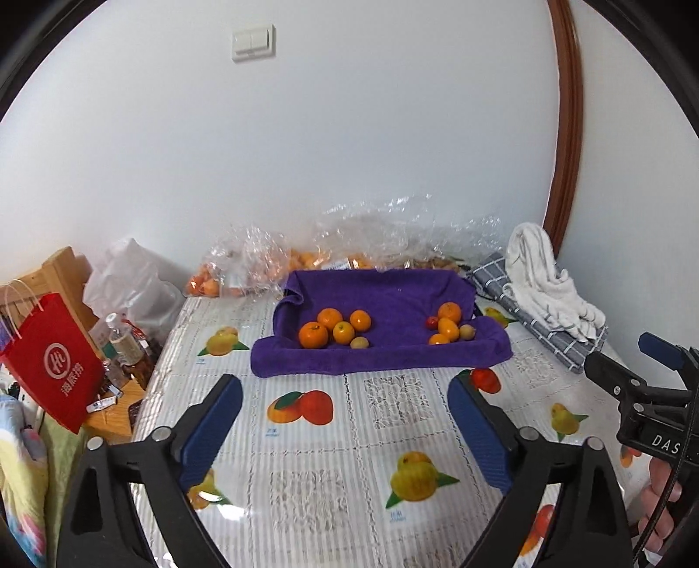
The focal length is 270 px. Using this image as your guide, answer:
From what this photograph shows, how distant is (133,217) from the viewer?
50.1 centimetres

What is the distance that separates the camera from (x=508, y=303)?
0.45 m

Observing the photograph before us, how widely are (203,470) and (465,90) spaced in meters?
0.71

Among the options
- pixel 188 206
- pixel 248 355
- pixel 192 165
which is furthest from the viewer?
pixel 188 206

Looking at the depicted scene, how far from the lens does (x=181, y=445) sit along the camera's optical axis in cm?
6.1

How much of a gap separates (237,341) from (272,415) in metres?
0.15

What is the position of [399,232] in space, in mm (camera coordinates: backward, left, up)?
(-552, -116, 152)

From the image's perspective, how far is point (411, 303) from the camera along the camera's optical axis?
1.570 ft

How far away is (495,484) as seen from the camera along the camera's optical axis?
61 mm

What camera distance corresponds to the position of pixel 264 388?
340 mm

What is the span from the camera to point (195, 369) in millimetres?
354

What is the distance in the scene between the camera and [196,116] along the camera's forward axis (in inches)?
15.81

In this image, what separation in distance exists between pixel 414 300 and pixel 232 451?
0.39 meters

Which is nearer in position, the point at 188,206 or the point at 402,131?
the point at 402,131

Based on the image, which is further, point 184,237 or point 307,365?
point 184,237

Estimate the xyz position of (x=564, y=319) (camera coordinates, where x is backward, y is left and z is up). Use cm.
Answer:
(-37.3, -40.4, -2.9)

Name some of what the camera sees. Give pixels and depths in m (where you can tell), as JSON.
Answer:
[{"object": "red paper bag", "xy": [57, 362]}, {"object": "purple towel", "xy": [393, 306], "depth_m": 0.477}, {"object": "small red fruit", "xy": [432, 323], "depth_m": 0.419}]

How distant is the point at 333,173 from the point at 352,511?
575 millimetres
